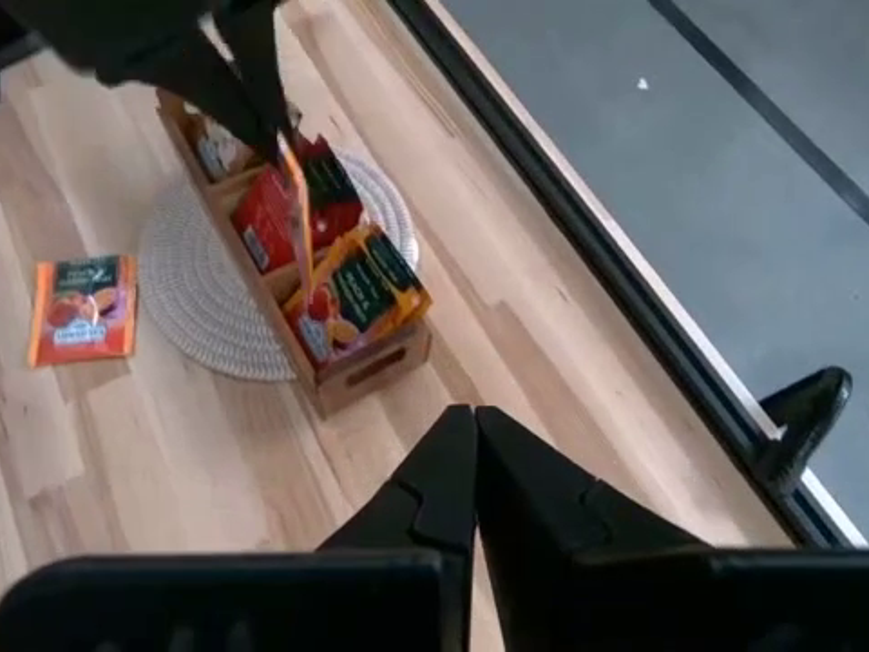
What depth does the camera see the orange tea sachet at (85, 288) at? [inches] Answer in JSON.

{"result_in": 15.7}

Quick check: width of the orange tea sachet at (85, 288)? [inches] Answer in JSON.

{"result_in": 2.6}

